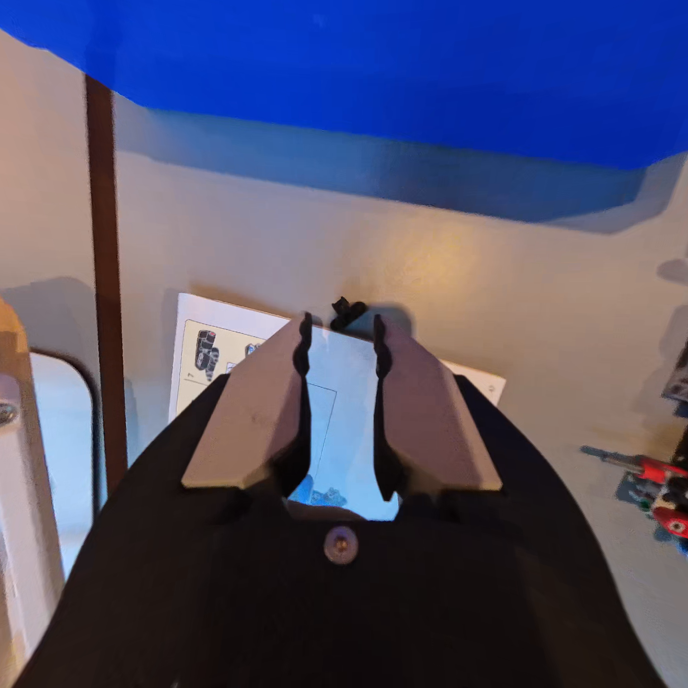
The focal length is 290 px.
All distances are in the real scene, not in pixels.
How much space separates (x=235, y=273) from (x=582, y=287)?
0.616 ft

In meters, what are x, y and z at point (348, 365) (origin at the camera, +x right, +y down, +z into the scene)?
(0.003, 0.012, 0.169)

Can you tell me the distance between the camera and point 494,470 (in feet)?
0.22

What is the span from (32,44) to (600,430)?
315 mm

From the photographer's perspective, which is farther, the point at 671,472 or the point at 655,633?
the point at 655,633

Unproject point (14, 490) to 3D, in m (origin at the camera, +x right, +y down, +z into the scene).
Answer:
(-0.152, 0.068, 0.133)

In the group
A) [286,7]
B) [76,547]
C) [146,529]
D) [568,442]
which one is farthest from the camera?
[76,547]

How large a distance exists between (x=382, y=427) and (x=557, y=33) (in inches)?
4.10

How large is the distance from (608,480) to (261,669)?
19.3 cm

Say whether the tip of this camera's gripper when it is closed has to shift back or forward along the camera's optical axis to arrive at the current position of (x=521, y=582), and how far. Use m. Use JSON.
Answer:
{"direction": "back", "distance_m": 0.107}

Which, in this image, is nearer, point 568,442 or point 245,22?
point 245,22

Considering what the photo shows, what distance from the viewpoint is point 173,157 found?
172 millimetres

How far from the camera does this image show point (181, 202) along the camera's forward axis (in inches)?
6.91

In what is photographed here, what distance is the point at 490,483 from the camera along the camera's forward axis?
0.208 ft

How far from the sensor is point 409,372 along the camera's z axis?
0.311ft

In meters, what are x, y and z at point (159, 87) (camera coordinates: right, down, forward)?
(-0.089, -0.124, 0.139)

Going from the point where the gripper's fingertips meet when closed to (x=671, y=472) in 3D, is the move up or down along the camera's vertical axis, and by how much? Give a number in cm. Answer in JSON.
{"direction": "down", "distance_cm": 7.5}

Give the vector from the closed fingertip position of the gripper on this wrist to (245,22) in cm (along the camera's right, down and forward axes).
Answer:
(-2.8, -7.9, -6.8)

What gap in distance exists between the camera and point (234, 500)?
0.06 metres

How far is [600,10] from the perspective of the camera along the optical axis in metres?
0.06

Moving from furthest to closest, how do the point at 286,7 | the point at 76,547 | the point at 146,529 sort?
the point at 76,547, the point at 286,7, the point at 146,529

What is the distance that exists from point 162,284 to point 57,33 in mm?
111

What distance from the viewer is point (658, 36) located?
2.53 inches

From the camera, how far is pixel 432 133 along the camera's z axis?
0.434 feet

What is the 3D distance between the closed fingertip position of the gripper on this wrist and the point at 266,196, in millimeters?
84

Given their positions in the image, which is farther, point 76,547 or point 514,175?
point 76,547
